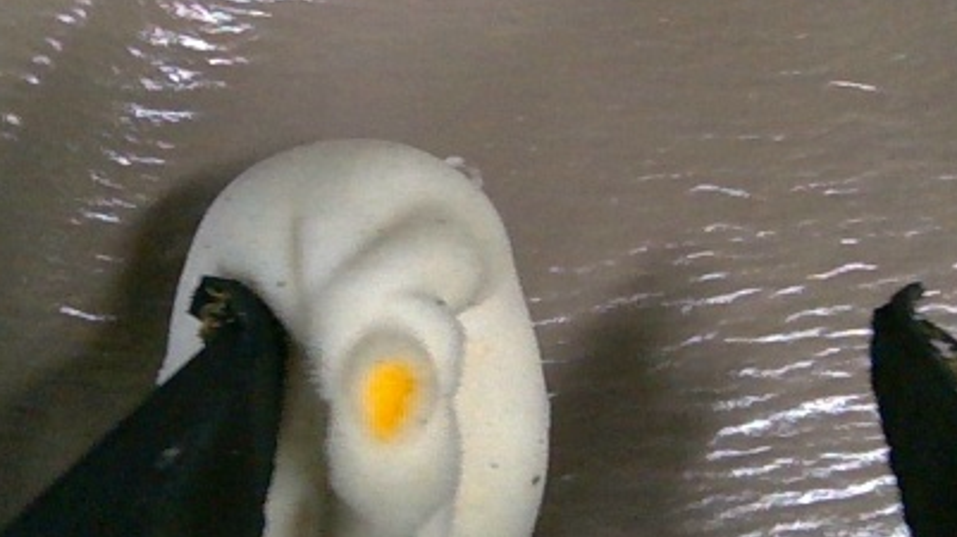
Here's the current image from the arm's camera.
How far apart sideways are the gripper tips and the cream-white pleated bun at pixel (414, 442), and in what direction, in millimeters? Answer in JSON. Count left as positive.
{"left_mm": 15}
what depth is the cream-white pleated bun at pixel (414, 442) at
[millimeters] Answer in JSON.
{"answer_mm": 89}
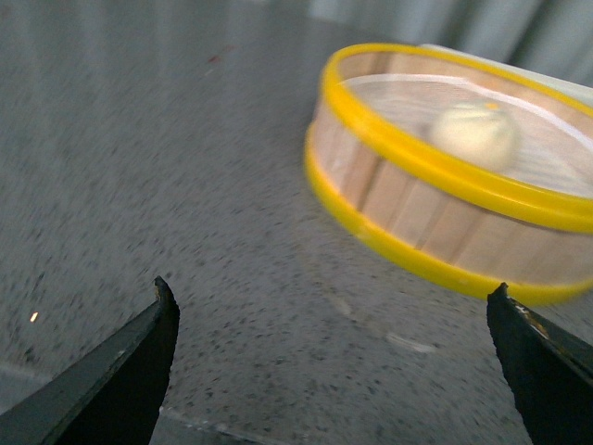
How far apart sideways are the gripper tips and the cream-white pleated bun at pixel (476, 132), and in what direction, in millimeters? Answer in JSON. Use signs: + is left.
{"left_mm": -103}
what depth is the yellow-rimmed wooden steamer basket at pixel (470, 227) at
[millimeters] Answer in JSON.
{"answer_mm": 171}
